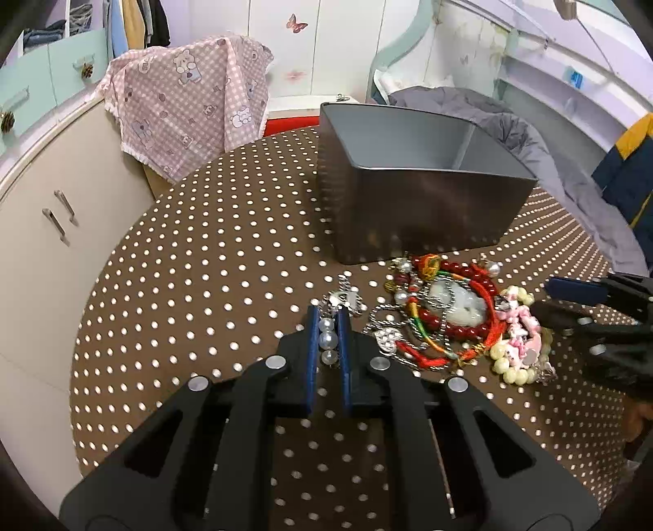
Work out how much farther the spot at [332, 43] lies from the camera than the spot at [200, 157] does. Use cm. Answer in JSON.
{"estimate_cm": 33.5}
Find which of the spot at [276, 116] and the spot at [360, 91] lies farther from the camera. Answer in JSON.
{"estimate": "spot at [360, 91]"}
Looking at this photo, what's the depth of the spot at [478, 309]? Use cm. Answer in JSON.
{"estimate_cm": 13.0}
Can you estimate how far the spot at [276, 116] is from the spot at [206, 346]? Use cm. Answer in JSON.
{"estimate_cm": 132.6}
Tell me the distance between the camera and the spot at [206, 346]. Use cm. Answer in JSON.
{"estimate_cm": 11.2}
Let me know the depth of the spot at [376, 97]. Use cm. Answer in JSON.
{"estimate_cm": 133.1}
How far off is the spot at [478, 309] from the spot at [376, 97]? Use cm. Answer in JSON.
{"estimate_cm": 157.3}
